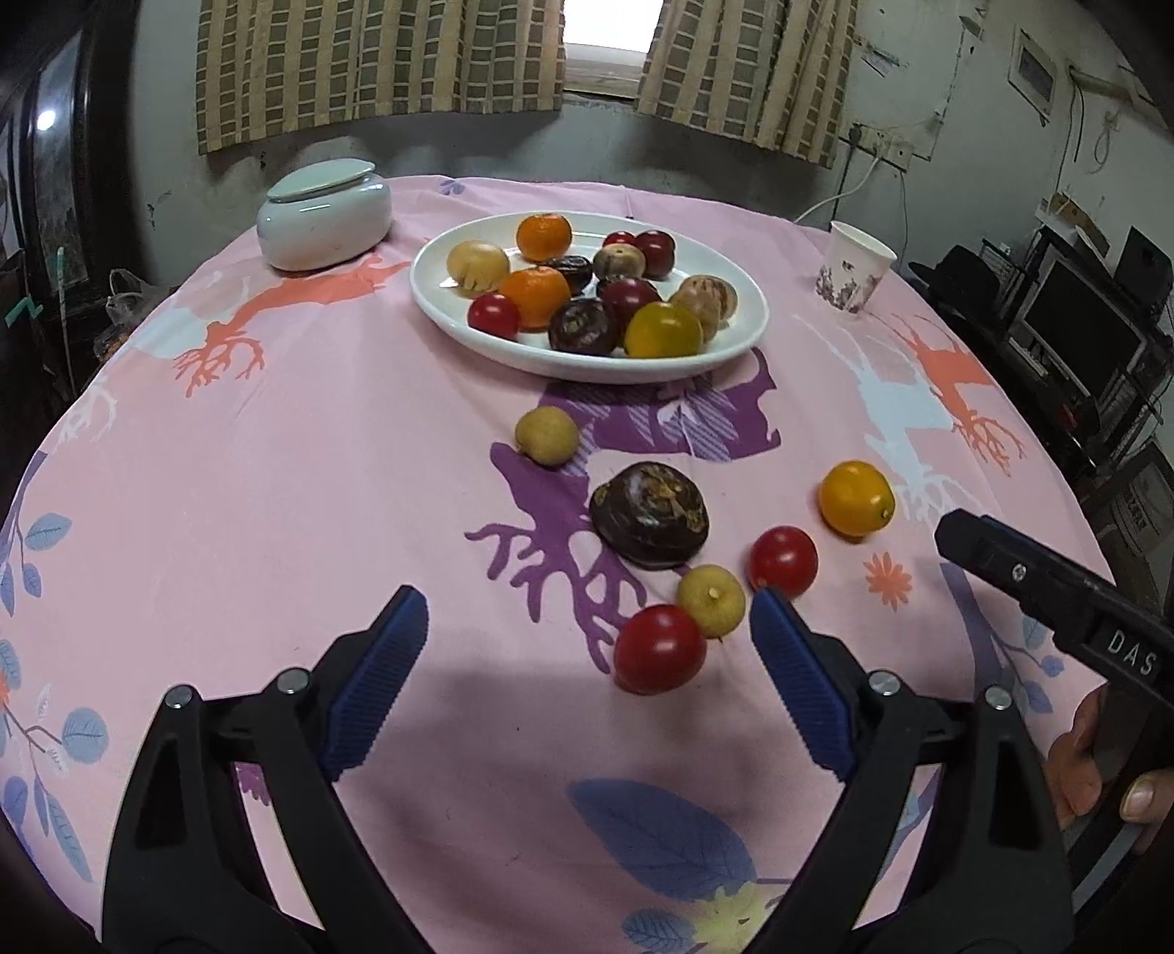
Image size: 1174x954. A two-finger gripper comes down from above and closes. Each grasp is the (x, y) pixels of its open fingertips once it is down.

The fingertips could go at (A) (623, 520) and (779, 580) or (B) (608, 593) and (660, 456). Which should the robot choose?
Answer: B

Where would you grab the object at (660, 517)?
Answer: [[567, 492], [724, 558]]

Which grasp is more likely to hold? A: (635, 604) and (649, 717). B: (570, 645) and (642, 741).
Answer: A

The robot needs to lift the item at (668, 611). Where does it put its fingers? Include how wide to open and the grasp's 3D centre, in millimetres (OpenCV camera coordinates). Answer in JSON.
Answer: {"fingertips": [[600, 611], [707, 702]], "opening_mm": 52, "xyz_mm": [23, 68, 149]}

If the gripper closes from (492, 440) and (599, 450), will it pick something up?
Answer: Yes

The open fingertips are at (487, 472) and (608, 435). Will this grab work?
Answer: Yes

